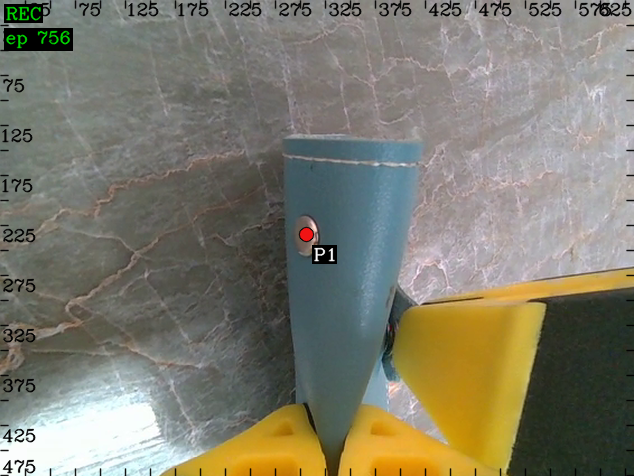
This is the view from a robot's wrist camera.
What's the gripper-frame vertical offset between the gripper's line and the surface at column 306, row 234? You need 47 mm up.
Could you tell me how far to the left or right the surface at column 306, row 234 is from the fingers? From here, 4 mm to the left.
